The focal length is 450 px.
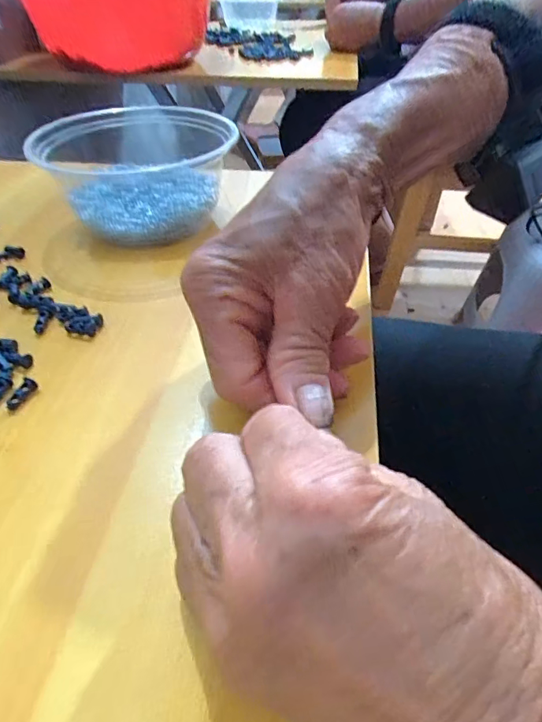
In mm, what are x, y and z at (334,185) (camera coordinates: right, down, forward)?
(25, -67, 172)

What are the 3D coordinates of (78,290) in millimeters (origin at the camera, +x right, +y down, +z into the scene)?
(-120, -44, 278)

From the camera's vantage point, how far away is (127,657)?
0.14 metres

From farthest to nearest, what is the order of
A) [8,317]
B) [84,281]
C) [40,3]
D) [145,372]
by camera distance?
[40,3], [84,281], [8,317], [145,372]

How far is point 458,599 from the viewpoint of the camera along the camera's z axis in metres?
0.10

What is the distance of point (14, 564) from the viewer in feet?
0.52

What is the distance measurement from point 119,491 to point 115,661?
5.9cm

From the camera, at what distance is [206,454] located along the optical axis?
0.430 feet

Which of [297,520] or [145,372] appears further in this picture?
[145,372]

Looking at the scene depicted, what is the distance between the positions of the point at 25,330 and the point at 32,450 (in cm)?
8.8

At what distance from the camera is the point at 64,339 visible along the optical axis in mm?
245

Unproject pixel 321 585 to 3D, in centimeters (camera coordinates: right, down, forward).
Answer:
(1.1, 4.7, 9.3)

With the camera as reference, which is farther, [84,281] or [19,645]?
[84,281]

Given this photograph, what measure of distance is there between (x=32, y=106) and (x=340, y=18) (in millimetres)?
558

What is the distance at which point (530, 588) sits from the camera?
0.11 meters

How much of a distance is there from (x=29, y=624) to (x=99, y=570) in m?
0.03

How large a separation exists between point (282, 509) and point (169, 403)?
0.407ft

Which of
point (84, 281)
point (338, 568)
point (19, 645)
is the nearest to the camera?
point (338, 568)

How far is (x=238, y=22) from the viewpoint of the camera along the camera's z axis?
1.05m

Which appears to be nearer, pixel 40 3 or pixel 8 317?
pixel 8 317

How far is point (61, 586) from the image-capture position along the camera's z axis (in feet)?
0.50

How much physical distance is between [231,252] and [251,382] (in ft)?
0.17

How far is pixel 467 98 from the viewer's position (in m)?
0.21
